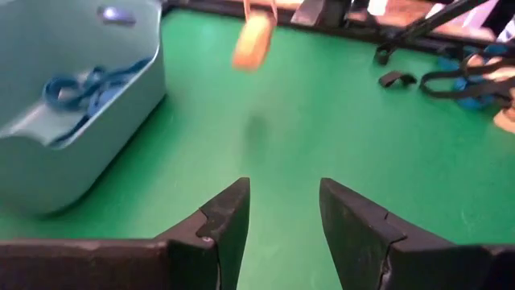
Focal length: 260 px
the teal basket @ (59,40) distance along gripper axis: 11.8 in
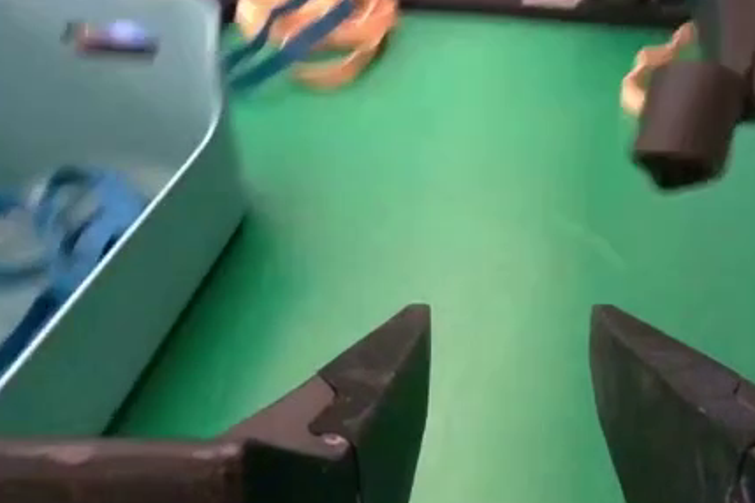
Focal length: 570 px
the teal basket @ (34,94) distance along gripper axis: 9.7 in
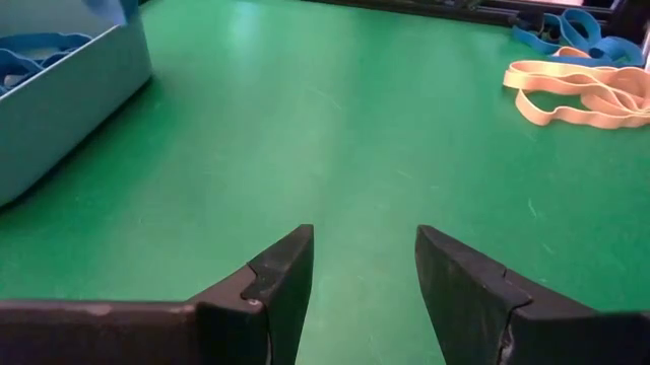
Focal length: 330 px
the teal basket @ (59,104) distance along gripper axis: 6.7 in
